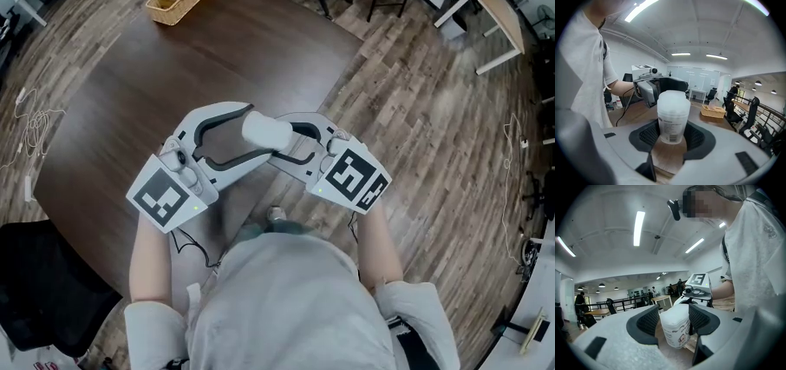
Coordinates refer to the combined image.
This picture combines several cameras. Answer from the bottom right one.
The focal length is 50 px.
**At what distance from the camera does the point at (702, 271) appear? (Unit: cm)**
It's roughly 370.4 cm from the lens.

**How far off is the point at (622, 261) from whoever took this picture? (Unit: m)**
Approximately 2.015 m.

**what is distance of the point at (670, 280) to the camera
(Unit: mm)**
5259 mm or so.

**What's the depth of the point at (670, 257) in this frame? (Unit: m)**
Looks like 3.676 m.

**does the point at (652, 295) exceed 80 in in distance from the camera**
yep

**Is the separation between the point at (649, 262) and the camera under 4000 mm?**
yep

